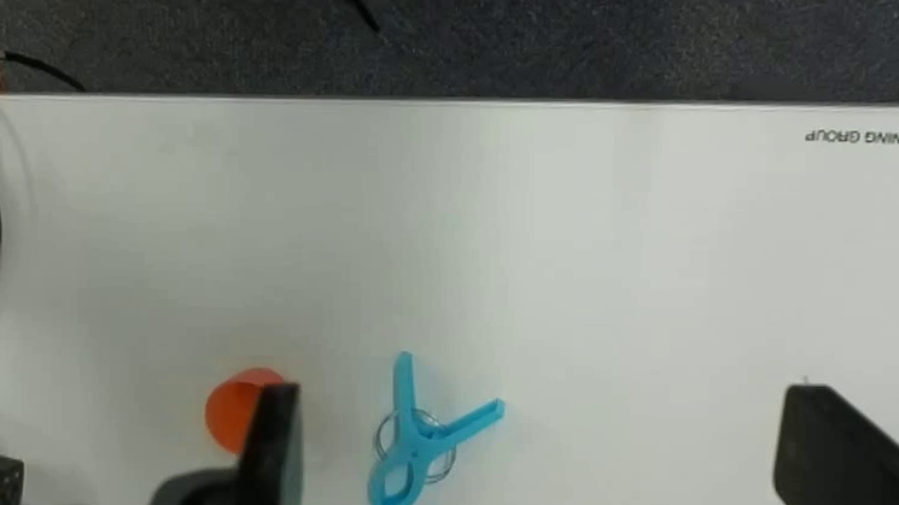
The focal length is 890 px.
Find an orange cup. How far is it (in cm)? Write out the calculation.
Position in the image: (234, 398)
Endpoints: (215, 440), (258, 368)
Size in pixels = sqrt((258 - 215)^2 + (440 - 368)^2) = 84 px
Actual size: about 6.0 cm
Distance from the camera = focal length * actual size / size in pixels = 890 * 6.0 / 84 = 63.6 cm
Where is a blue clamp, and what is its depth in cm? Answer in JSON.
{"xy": [427, 440], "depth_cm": 61.3}
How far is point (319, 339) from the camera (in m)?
0.626
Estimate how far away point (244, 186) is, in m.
0.601
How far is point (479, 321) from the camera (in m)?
0.600
